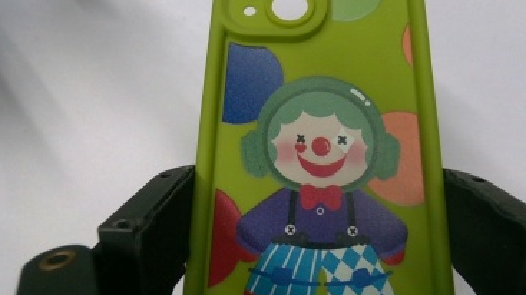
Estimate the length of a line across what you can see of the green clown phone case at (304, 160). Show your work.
Physical span ≈ 6.5 cm
Edges: (198, 160), (439, 160)
Apparent span = 439 - 198 = 241 px
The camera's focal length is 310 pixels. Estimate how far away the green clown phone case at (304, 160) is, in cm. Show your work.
Depth = focal length · physical span / apparent span = 310 · 6.5 / 241 = 8.4 cm
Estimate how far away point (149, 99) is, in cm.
20.0
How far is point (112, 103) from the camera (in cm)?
20.0
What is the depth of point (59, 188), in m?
0.181
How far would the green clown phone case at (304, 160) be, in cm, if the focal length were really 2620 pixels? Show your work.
Depth = focal length · physical span / apparent span = 2620 · 6.5 / 241 = 70.7 cm
